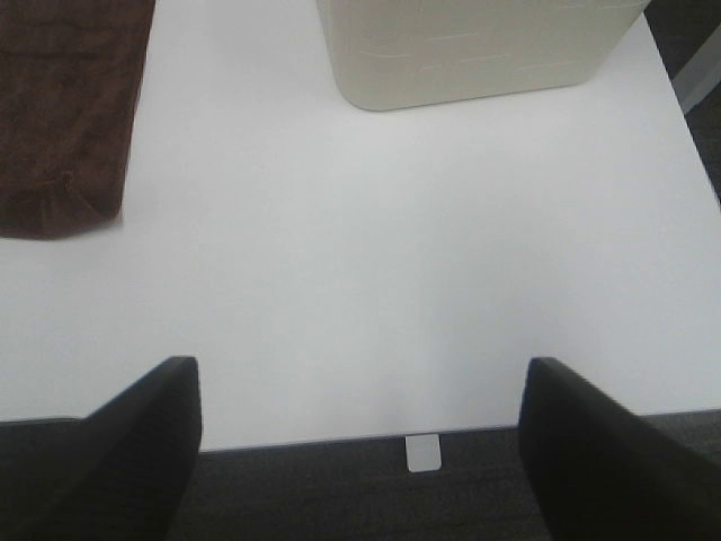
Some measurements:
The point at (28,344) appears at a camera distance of 35 cm.
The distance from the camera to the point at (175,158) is 40 cm.
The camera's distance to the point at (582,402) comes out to 10 cm.
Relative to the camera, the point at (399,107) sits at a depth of 42 cm.
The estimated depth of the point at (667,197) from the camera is 40 cm.
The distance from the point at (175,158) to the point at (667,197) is 35 cm.
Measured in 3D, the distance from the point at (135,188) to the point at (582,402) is 36 cm.
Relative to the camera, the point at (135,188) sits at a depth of 39 cm.
